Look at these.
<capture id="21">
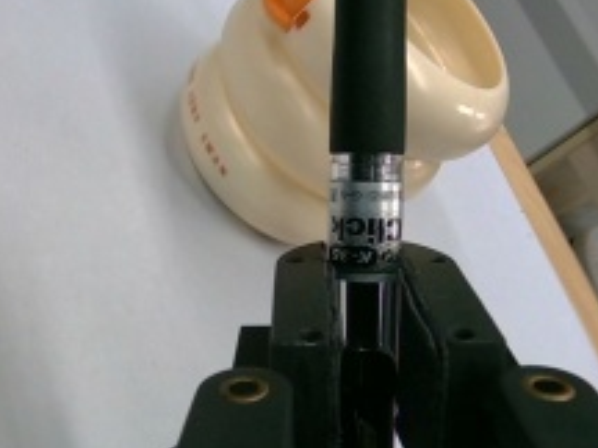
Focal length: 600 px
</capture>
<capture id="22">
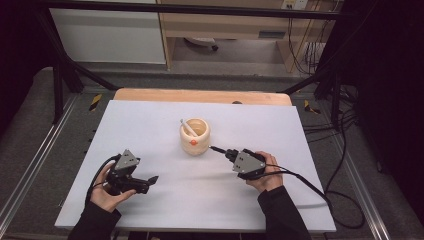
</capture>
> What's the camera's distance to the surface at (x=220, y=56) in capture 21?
23 centimetres
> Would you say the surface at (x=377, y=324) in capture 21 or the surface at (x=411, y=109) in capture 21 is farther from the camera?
the surface at (x=411, y=109) in capture 21
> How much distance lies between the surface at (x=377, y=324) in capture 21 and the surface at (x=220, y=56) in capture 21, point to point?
17 centimetres
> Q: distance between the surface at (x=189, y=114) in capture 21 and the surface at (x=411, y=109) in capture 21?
9 centimetres
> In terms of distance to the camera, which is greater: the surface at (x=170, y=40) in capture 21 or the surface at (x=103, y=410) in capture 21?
the surface at (x=170, y=40) in capture 21
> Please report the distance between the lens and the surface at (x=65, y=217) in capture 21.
20 centimetres
